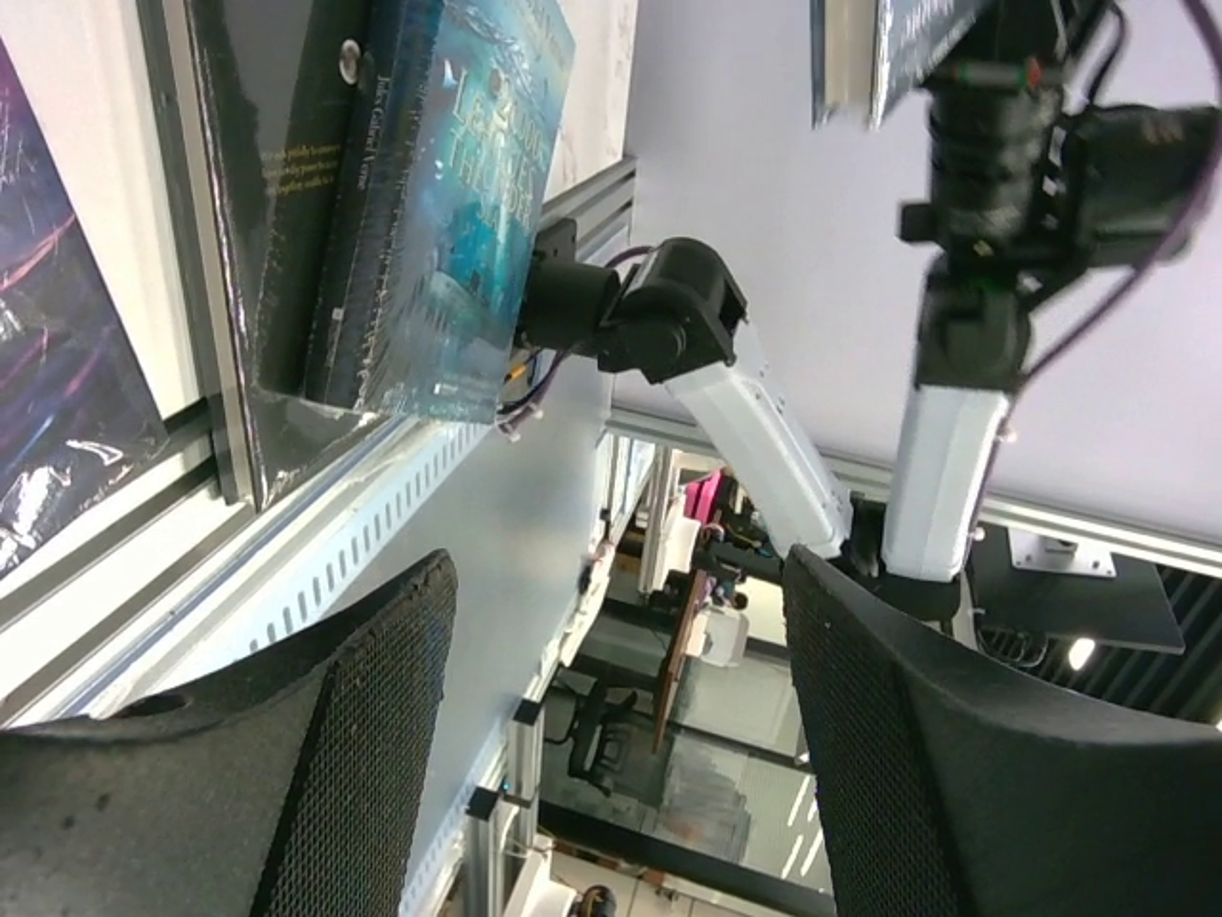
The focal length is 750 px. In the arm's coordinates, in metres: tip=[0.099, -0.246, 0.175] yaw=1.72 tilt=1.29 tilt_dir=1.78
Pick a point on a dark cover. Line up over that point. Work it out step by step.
Dark cover: pixel (83, 428)
Spot straight below the gripper: (12, 415)
Gap right in the image: about 0.012 m
Gap up in the image: about -0.016 m
Image right, in the arm's axes = (cos(yaw), sin(yaw)) = (cos(1.72), sin(1.72)) = (-0.149, 0.989)
Image up, in the arm's axes = (-sin(yaw), cos(yaw)) = (-0.989, -0.149)
Move = gap right * image right + gap up * image up = 0.012 * (-0.149, 0.989) + (-0.016) * (-0.989, -0.149) = (0.014, 0.014) m
New position = tip + move = (0.099, -0.246) + (0.014, 0.014) = (0.113, -0.232) m
Distance to move = sqrt(0.014^2 + 0.014^2) = 0.01980 m
Lined up already (within 0.02 m)? 0.01980 < 0.02, so yes
